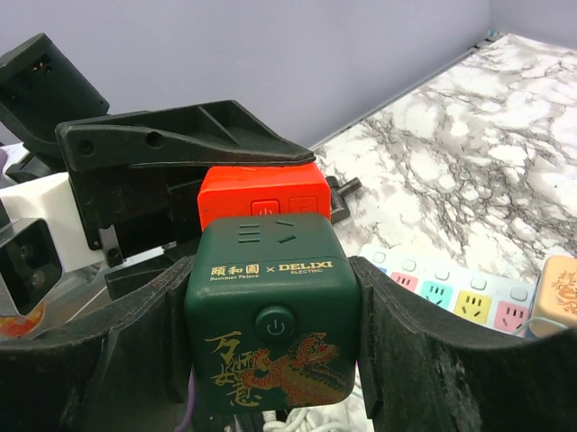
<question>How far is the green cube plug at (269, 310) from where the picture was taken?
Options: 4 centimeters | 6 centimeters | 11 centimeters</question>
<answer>11 centimeters</answer>
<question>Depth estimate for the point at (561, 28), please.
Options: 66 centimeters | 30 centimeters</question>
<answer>66 centimeters</answer>
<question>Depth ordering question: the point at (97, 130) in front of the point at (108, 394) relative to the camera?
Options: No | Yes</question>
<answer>No</answer>
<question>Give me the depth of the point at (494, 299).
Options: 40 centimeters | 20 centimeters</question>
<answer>40 centimeters</answer>
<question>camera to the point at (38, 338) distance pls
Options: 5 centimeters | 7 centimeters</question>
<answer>7 centimeters</answer>
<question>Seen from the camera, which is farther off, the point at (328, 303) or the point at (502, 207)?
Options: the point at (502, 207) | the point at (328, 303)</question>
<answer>the point at (502, 207)</answer>
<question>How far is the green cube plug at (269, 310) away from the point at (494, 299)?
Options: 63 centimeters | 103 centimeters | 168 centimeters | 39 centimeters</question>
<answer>39 centimeters</answer>
